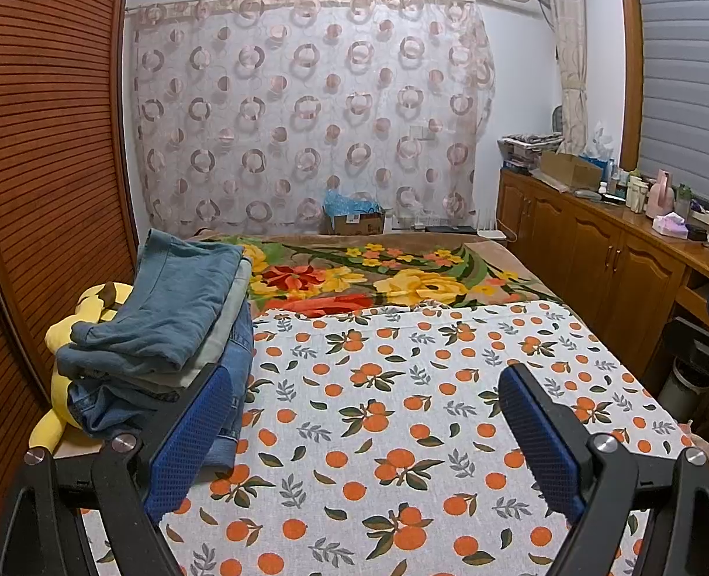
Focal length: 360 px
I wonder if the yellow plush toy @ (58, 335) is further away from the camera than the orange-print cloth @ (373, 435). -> Yes
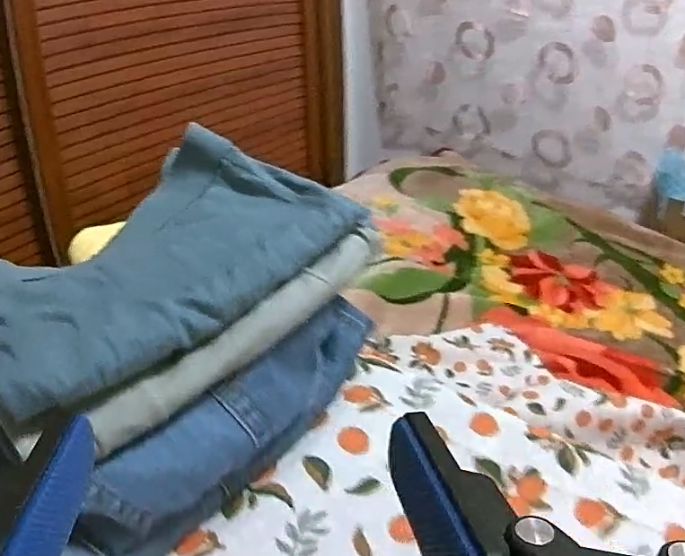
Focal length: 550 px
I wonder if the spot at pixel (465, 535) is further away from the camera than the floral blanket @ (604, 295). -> No
